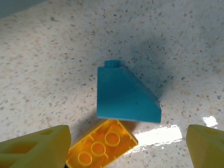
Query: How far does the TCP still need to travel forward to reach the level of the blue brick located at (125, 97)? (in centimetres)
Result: 2.4 cm
